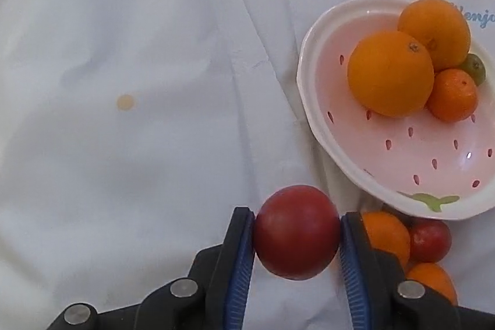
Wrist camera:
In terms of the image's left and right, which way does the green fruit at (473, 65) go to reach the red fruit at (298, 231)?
Left
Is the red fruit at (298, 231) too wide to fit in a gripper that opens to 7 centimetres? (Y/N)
N
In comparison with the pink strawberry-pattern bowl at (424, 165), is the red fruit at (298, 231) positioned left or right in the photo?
Left
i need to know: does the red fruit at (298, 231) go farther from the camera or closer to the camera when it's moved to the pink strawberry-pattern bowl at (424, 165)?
Farther
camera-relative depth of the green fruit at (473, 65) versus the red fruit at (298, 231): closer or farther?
Farther
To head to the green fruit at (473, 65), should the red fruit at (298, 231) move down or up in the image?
Up
